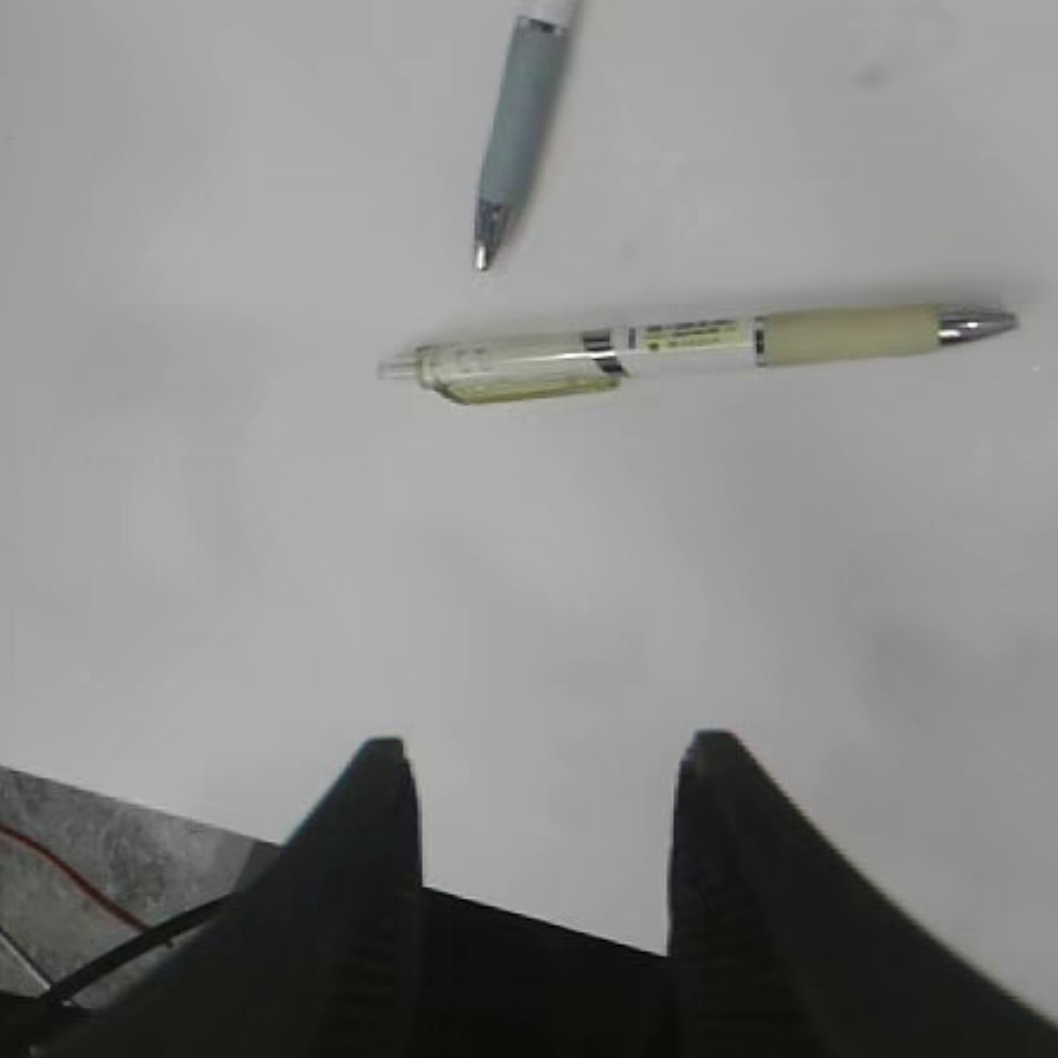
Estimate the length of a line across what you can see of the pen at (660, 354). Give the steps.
Actual span ~ 14.7 cm
Edges: (400, 380), (1016, 319)
Span in pixels = sqrt((1016 - 400)**2 + (380 - 319)**2) = 619 px
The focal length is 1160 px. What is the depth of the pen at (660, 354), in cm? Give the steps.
Depth = focal length * actual span / span in pixels = 1160 * 14.7 / 619 = 27.5 cm
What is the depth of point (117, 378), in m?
0.322
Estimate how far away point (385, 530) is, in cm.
31.4
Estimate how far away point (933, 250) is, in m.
0.261
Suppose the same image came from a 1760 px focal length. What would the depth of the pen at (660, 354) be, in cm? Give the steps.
Depth = focal length * actual span / span in pixels = 1760 * 14.7 / 619 = 41.8 cm
